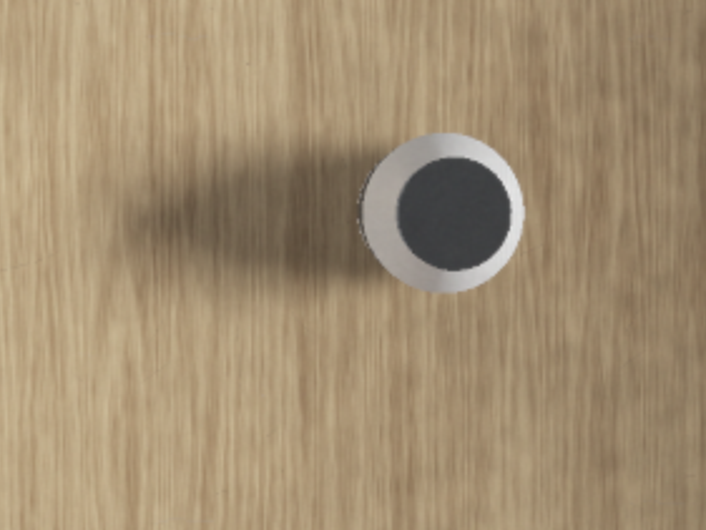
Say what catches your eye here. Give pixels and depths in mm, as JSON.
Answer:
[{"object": "bottle", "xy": [440, 212], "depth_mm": 330}]

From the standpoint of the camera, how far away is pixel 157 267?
431 millimetres

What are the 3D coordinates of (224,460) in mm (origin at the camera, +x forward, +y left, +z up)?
(435, 43, -66)

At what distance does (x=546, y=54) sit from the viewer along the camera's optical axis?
430 mm

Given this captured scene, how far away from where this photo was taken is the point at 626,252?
0.434 meters

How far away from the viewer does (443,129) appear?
43.1 centimetres

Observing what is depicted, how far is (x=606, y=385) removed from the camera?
0.436m

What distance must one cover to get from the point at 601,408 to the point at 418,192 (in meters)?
0.145

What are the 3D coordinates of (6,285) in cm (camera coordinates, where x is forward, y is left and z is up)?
(43.0, 11.4, -0.6)

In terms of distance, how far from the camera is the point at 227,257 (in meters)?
0.432

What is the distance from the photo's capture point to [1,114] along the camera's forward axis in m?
0.428

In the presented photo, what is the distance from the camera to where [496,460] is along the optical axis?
43.7 cm
